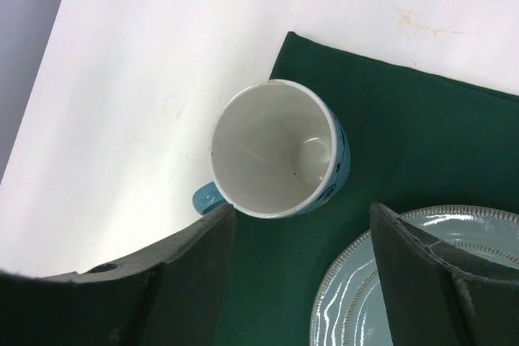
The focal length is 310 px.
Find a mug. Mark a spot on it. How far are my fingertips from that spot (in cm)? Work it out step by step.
Where the fingertips would meet: at (300, 209), depth ~ 15.0 cm
Mug: at (277, 148), depth ~ 25.1 cm
Forward = object depth - fingertip depth = 25.1 - 15.0 = 10.1 cm
Right of the fingertips ~ -1.9 cm
Down from the fingertips ~ -3.8 cm
Total distance = sqrt(forward**2 + right**2 + down**2) = sqrt(10.1**2 + (-1.9)**2 + (-3.8)**2) = 11.0 cm
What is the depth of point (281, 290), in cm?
27.9
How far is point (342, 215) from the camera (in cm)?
26.5
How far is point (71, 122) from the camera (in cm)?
38.6
